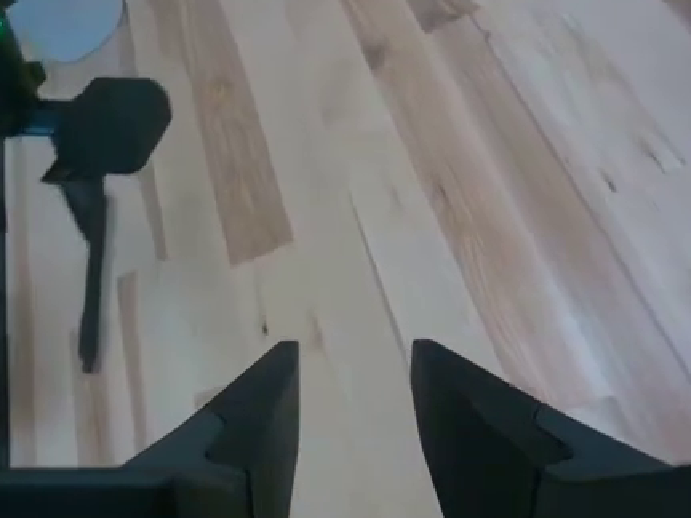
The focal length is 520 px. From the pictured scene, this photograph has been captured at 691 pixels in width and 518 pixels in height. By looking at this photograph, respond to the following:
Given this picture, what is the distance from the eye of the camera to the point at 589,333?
0.27 meters

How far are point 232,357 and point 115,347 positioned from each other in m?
0.09

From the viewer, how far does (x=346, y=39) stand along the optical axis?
0.39 meters

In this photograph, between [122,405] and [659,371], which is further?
[122,405]

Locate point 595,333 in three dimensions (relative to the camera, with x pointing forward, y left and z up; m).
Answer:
(0.273, -0.127, -0.038)

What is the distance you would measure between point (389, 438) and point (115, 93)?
232mm

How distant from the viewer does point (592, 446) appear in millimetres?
64

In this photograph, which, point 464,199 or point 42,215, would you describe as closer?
point 464,199

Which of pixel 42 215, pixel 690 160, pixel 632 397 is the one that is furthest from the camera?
pixel 42 215

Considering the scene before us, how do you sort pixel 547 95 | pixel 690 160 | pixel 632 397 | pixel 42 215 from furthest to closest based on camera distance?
pixel 42 215, pixel 547 95, pixel 690 160, pixel 632 397

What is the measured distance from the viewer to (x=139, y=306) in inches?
13.67

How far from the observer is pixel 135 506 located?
0.111 ft

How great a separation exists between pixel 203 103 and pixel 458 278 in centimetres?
24.4

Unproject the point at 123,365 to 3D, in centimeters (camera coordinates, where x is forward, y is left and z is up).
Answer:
(33.3, 14.8, -7.1)

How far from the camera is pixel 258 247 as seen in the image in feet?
1.12

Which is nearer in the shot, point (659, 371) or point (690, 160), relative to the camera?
point (659, 371)

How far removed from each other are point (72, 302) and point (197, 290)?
0.338ft

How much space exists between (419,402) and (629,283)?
222 millimetres

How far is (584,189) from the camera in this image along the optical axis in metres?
0.30

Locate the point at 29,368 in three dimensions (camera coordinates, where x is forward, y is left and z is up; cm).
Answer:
(35.1, 22.6, -7.8)

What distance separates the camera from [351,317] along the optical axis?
1.010 feet

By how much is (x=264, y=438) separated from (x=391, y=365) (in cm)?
23.2

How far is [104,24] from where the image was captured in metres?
0.46
